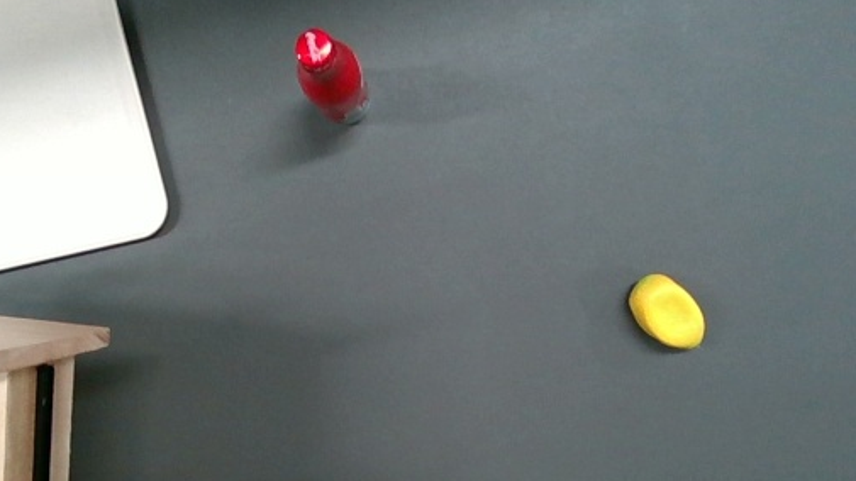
A person facing toward the camera: which side of the yellow lemon is the red bottle at pixel (329, 70) on for them, right or left?
=> right
Treated as a south-up map, would the yellow lemon lie to the north of the red bottle at pixel (329, 70)?
=> yes
If the red bottle at pixel (329, 70) were nudged slightly to the left in the image, would the gap between it and the yellow lemon in the photo shrink?
=> no
